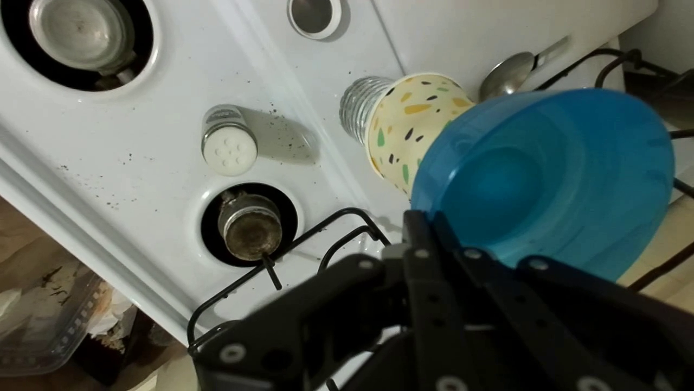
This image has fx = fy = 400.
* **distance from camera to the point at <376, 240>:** 41.9 cm
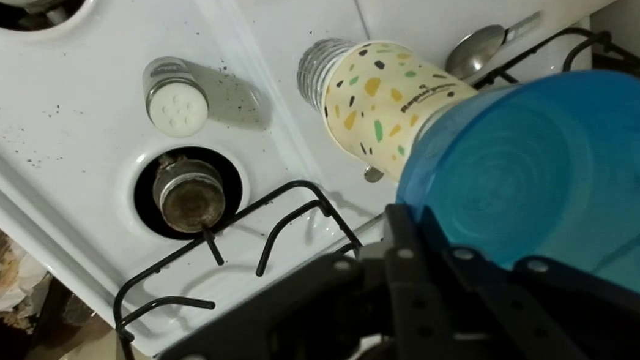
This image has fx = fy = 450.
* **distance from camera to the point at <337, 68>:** 30.5 cm
